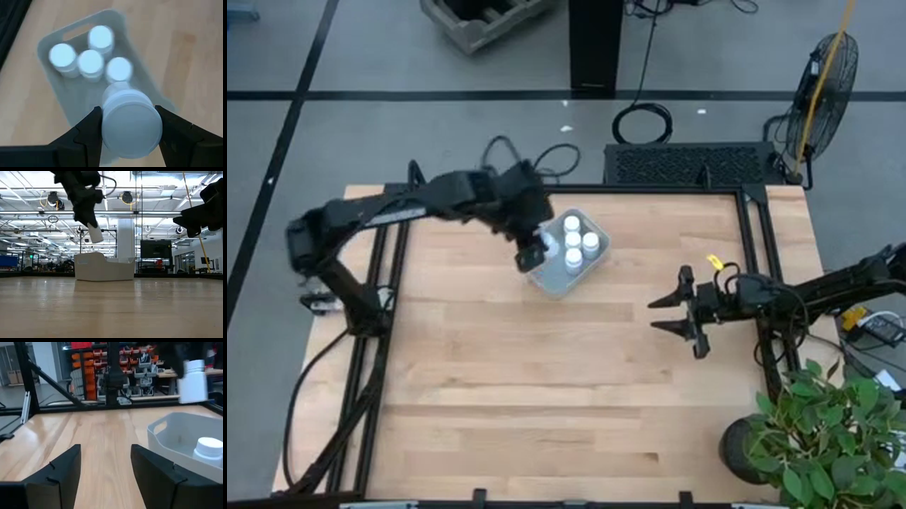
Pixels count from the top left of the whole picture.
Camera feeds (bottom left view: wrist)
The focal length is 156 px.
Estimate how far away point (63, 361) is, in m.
4.75
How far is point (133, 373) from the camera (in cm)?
212.1
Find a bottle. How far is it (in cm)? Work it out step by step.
Position in the image: (196, 382)
Edges: (190, 360), (194, 402)
Span in the image = √((194 - 190)² + (402 - 360)²) = 42 px
Physical span ≈ 7.7 cm
Depth = focal length · physical span / span in the image = 156 · 7.7 / 42 = 28.6 cm
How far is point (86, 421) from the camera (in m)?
0.59
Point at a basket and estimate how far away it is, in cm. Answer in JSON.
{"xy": [176, 440], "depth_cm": 38.9}
